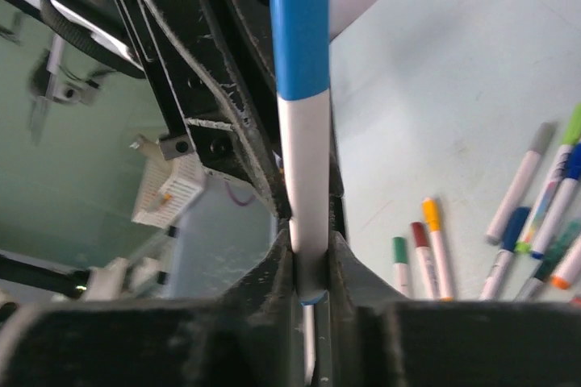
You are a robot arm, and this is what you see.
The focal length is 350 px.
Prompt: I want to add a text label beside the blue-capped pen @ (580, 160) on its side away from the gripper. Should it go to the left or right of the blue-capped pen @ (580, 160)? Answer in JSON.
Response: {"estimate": "right"}

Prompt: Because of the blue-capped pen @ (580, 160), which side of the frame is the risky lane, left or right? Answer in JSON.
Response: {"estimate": "right"}

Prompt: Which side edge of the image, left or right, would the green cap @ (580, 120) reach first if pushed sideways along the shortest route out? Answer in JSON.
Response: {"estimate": "right"}

